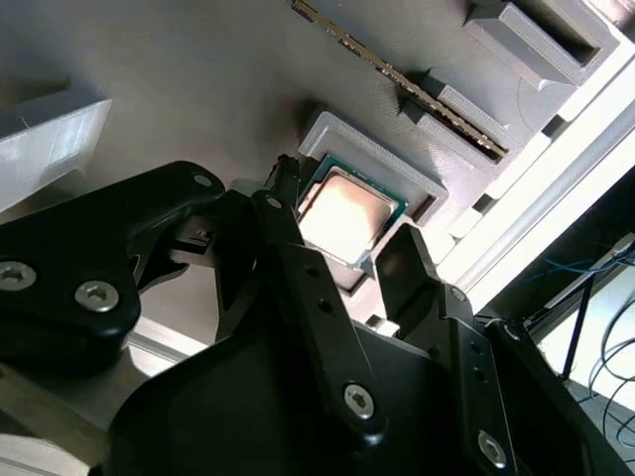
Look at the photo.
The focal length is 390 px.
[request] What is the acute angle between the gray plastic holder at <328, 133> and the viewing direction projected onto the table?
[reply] 59°
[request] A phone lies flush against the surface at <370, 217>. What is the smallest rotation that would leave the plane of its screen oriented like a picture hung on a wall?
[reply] 89°
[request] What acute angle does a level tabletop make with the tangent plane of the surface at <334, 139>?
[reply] 8°
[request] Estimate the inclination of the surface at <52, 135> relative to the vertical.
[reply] 0°
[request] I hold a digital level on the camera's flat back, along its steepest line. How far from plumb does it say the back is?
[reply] 60°
